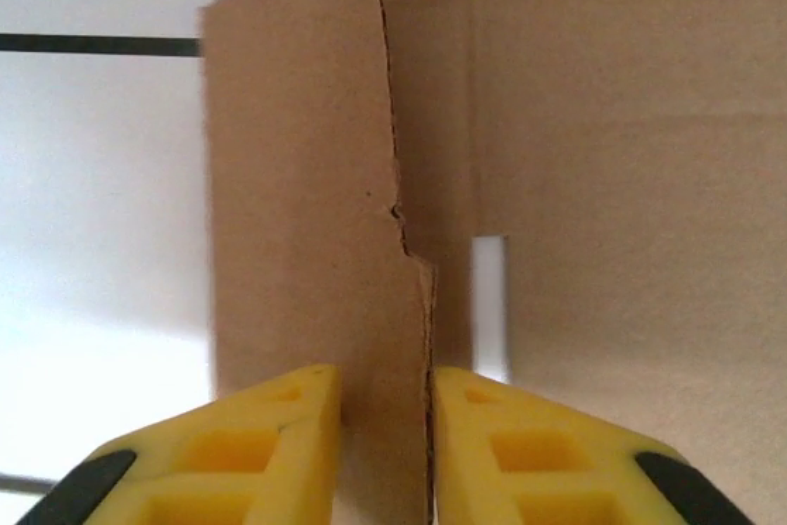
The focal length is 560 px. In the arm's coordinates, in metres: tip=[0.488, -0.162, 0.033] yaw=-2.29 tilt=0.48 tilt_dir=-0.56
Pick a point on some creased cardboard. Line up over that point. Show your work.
Creased cardboard: pixel (318, 282)
Spot straight below the gripper: (382, 393)
Offset right in the image: about -0.012 m
Offset up in the image: about 0.018 m
Image right, in the arm's axes = (cos(yaw), sin(yaw)) = (cos(-2.29), sin(-2.29)) = (-0.659, -0.752)
Image up, in the arm's axes = (-sin(yaw), cos(yaw)) = (0.752, -0.659)
Move = offset right * image right + offset up * image up = -0.012 * (-0.659, -0.752) + 0.018 * (0.752, -0.659) = (0.021, -0.003) m
New position = tip + move = (0.488, -0.162) + (0.021, -0.003) = (0.509, -0.165) m
Distance to move = sqrt(0.021^2 + (-0.003)^2) = 0.021 m
Lined up to begin with (within 0.02 m)? 0.021 >= 0.02, so no
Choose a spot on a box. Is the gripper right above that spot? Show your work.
Box: pixel (613, 110)
Spot straight below the gripper: (382, 393)
Offset right in the image: about 0.043 m
Offset up in the image: about 0.050 m
Image right, in the arm's axes = (cos(yaw), sin(yaw)) = (cos(-2.29), sin(-2.29)) = (-0.659, -0.752)
Image up, in the arm's axes = (-sin(yaw), cos(yaw)) = (0.752, -0.659)
Move = offset right * image right + offset up * image up = 0.043 * (-0.659, -0.752) + 0.050 * (0.752, -0.659) = (0.009, -0.065) m
New position = tip + move = (0.488, -0.162) + (0.009, -0.065) = (0.497, -0.227) m
Distance to move = sqrt(0.009^2 + (-0.065)^2) = 0.066 m
Lined up (within 0.02 m)? 0.066 >= 0.02, so no
